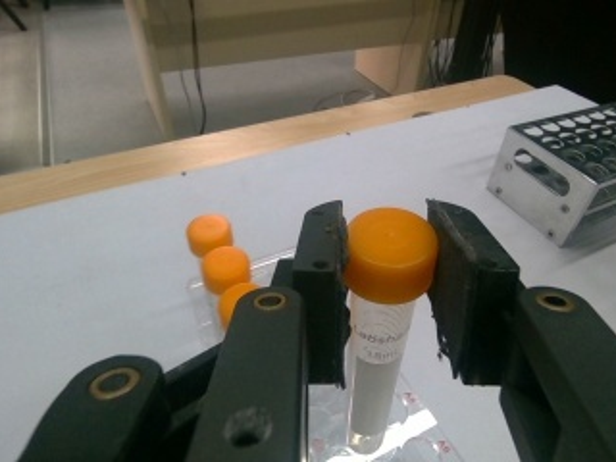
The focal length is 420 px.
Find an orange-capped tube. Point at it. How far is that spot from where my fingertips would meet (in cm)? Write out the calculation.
Where the fingertips would meet: at (379, 238), depth ~ 11.2 cm
Orange-capped tube: at (224, 264), depth ~ 18.0 cm
Forward = object depth - fingertip depth = 18.0 - 11.2 = 6.8 cm
Right of the fingertips ~ -6.1 cm
Down from the fingertips ~ 1.2 cm
Straight-line distance = sqrt(forward**2 + right**2 + down**2) = sqrt(6.8**2 + (-6.1)**2 + 1.2**2) = 9.2 cm
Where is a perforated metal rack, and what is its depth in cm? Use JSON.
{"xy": [588, 162], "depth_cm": 35.9}
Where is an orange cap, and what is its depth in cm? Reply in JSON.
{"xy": [391, 237], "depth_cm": 9.7}
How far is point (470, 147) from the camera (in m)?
0.510
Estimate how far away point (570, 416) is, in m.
0.054
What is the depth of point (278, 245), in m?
0.363
